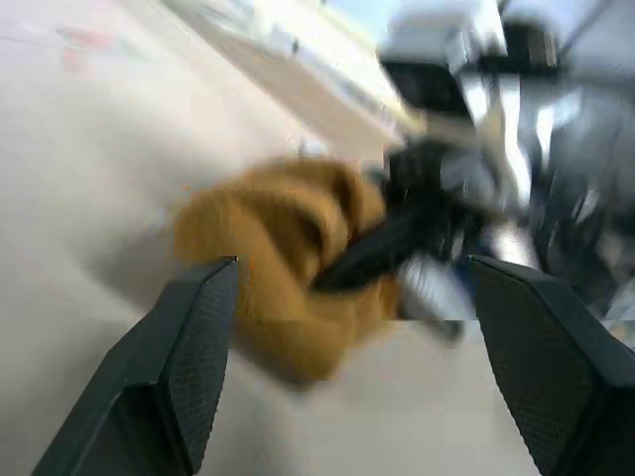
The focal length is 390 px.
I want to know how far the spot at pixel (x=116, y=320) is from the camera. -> roughly 116 mm
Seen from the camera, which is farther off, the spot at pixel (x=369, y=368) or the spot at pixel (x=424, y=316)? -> the spot at pixel (x=424, y=316)
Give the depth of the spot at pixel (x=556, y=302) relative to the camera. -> roughly 70 mm
